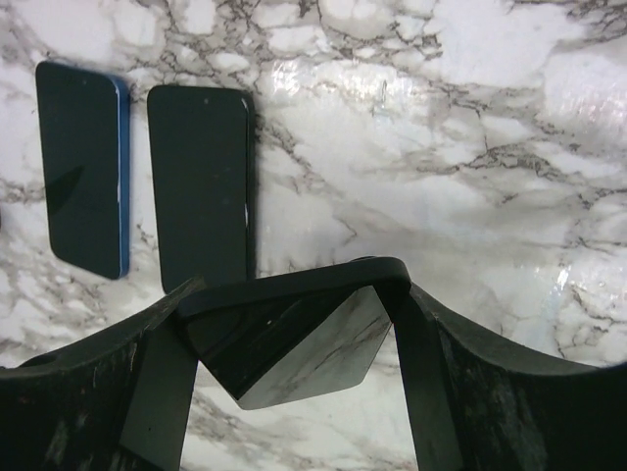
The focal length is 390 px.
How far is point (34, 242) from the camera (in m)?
0.315
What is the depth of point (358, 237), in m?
0.227
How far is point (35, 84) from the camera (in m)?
0.255
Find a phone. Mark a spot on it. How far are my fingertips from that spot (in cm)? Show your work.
Where the fingertips would meet: pixel (300, 288), depth: about 14.9 cm
Phone: pixel (83, 103), depth: about 24.7 cm
Ahead = object depth - fingertip depth = 24.7 - 14.9 = 9.8 cm
Right of the fingertips: about -14.5 cm
Down from the fingertips: about -10.6 cm
Distance = sqrt(ahead^2 + right^2 + down^2) = sqrt(9.8^2 + (-14.5)^2 + (-10.6)^2) = 20.5 cm
